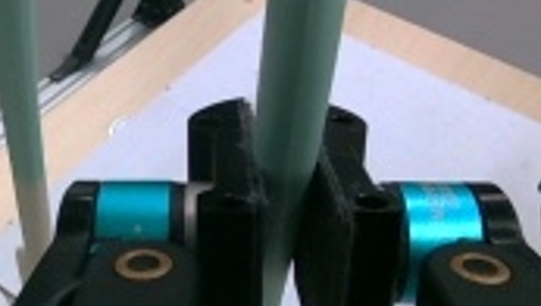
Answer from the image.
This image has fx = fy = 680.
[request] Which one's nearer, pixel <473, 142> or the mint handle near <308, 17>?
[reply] the mint handle near <308, 17>
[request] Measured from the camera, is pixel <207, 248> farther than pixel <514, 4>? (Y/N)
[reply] N
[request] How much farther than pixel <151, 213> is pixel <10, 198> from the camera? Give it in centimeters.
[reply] 43.2 centimeters
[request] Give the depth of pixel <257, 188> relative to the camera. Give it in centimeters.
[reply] 8.6 centimeters
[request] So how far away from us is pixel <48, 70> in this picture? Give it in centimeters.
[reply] 155.6 centimeters
